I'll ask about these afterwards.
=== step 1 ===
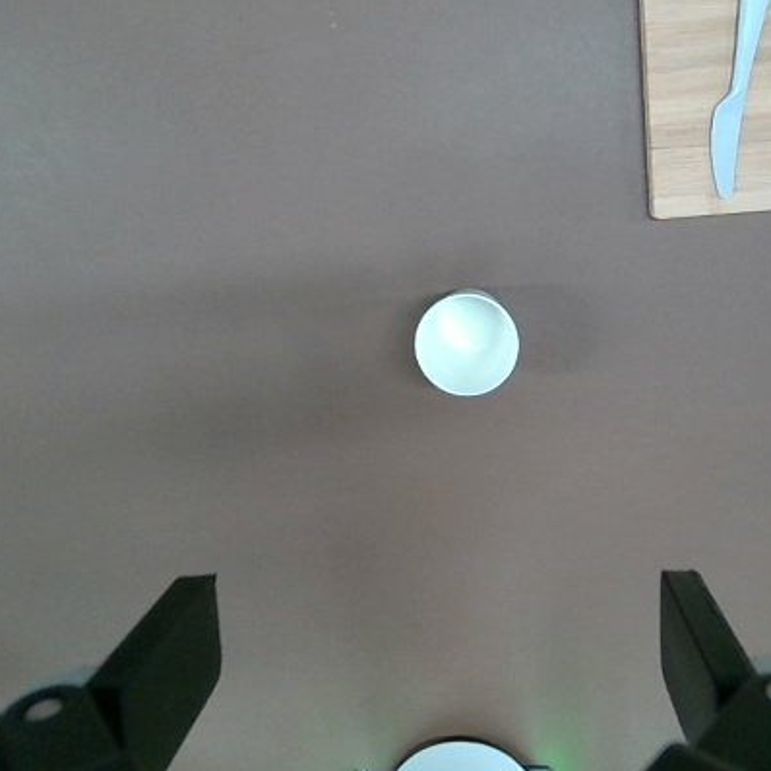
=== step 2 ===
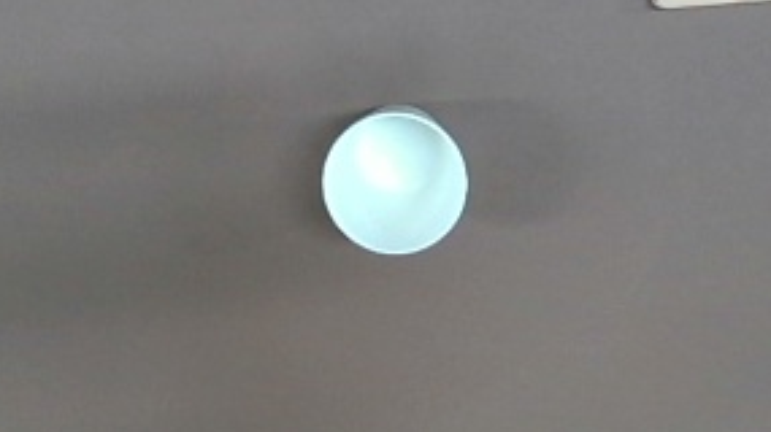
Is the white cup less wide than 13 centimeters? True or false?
true
